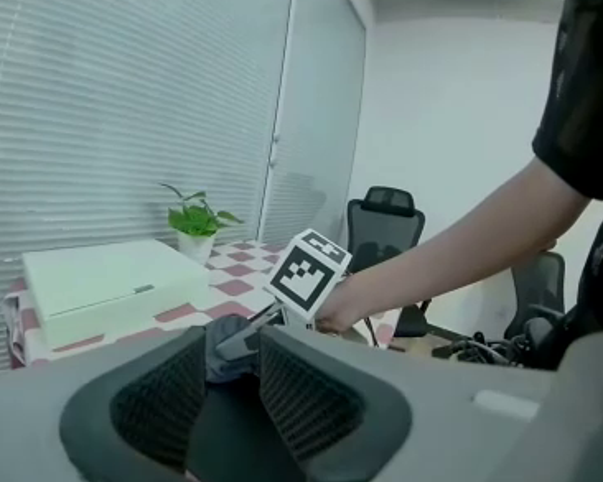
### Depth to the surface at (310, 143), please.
Approximately 50.1 in

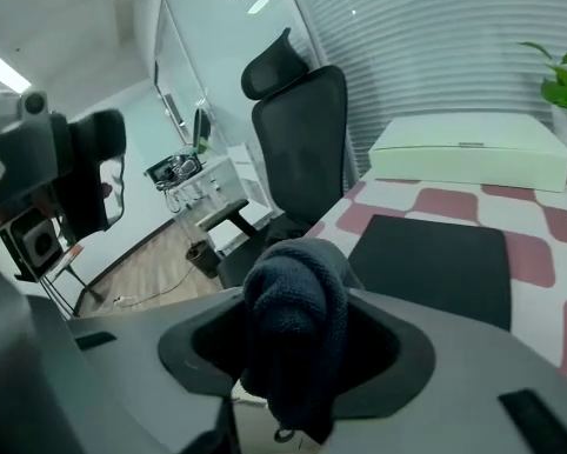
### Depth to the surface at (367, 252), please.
Approximately 6.9 in

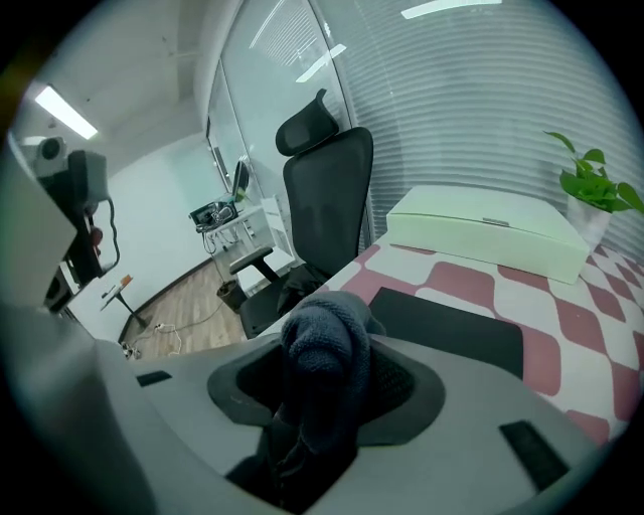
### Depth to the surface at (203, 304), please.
Approximately 64.5 in

